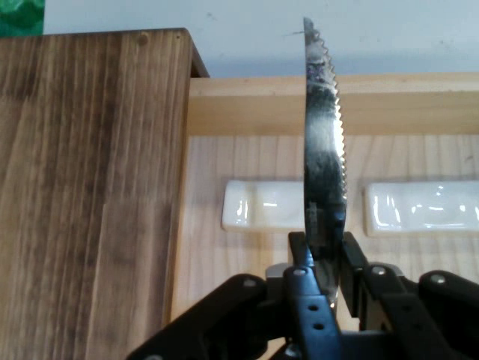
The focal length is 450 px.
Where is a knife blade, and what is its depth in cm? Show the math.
Location: (325, 166)
Endpoints: (304, 162), (344, 161)
Size in pixels = √((344 − 304)² + (162 − 161)²) = 40 px
Real size ≈ 1.4 cm
Depth = focal length × real size ÷ size in pixels = 450 × 1.4 ÷ 40 = 15.8 cm
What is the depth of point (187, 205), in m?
0.416
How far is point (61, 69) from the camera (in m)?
0.343
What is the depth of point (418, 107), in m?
0.358
